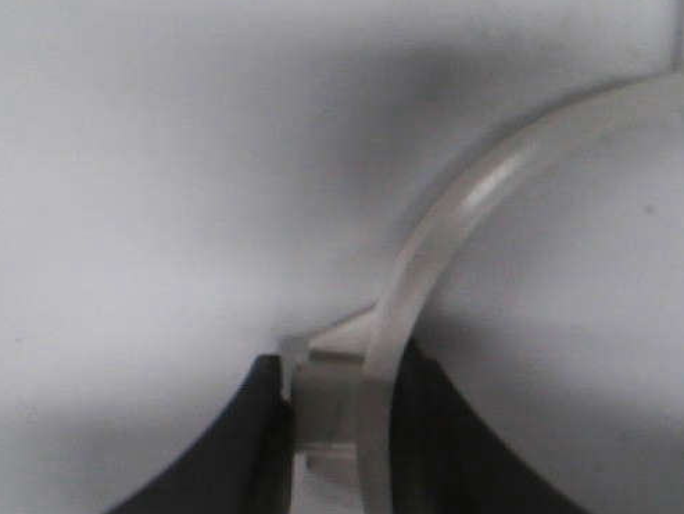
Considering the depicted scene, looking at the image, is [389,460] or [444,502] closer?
[444,502]

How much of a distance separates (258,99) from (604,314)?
7.6 centimetres

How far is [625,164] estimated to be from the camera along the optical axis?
12.5 centimetres

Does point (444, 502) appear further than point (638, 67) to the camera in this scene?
No

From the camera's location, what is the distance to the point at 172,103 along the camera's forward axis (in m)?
0.123

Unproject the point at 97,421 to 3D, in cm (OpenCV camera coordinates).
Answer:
(-4.6, 3.1, 13.1)

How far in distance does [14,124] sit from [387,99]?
0.220 ft

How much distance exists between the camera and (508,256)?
127mm

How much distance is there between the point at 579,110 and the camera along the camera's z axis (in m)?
0.116

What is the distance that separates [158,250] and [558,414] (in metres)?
0.082

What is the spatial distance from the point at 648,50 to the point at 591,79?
0.011 meters

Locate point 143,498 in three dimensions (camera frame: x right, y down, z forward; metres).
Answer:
(-0.022, 0.027, 0.077)

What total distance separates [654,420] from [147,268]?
0.101 metres

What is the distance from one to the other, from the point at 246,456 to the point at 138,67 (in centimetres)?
7.3

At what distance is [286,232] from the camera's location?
0.414 ft

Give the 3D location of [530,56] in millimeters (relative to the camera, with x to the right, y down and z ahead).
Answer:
(34, -36, 121)

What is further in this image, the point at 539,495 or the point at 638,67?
the point at 638,67

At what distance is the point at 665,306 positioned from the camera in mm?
129

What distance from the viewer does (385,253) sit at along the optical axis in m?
0.127

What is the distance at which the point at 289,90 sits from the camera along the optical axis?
0.123 m

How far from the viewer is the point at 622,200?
0.126 metres
